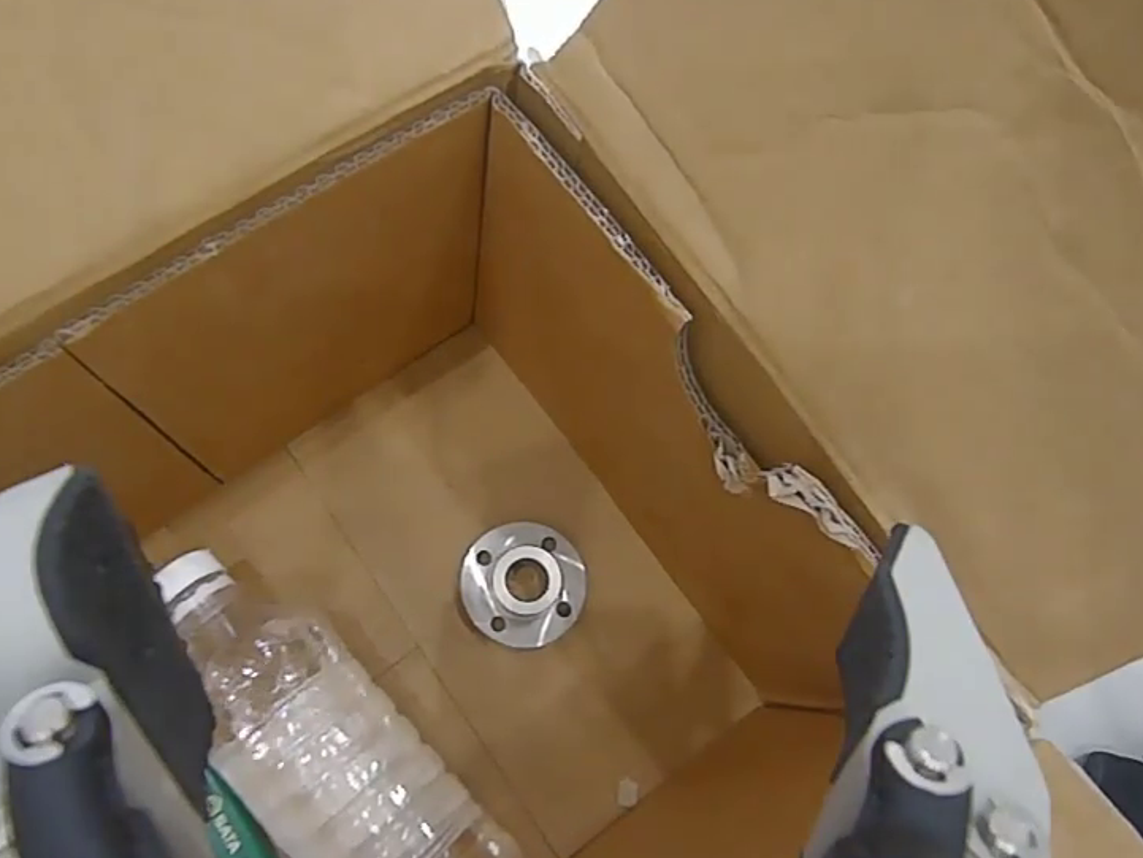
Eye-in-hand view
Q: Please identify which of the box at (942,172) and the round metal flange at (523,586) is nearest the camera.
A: the box
